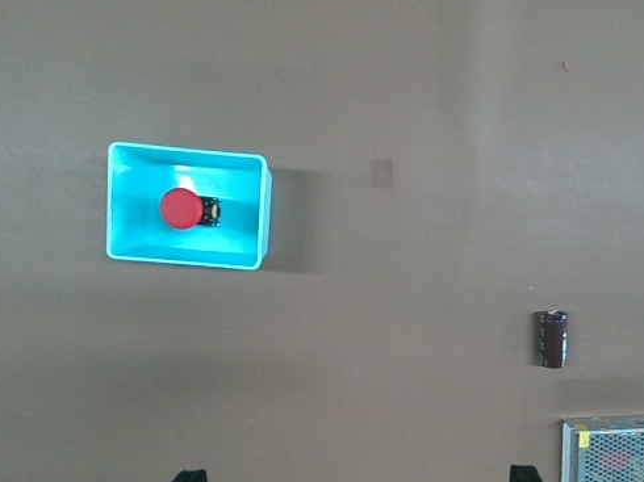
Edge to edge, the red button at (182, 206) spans 0.038 m.
